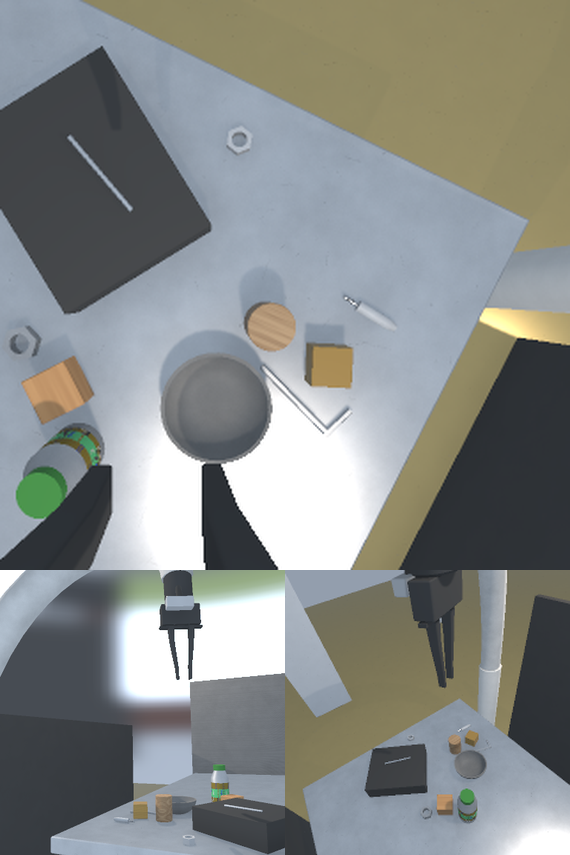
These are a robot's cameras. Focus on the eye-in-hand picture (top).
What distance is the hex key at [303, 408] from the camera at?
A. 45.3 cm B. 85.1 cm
A
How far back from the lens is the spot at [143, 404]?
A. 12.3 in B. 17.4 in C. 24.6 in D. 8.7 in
B
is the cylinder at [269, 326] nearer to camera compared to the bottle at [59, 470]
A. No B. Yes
A
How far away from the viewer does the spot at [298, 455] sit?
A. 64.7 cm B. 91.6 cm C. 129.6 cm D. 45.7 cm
D
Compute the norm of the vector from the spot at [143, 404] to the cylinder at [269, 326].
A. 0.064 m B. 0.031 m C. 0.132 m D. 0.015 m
C
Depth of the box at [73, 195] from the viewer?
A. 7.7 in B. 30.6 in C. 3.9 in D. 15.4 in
D
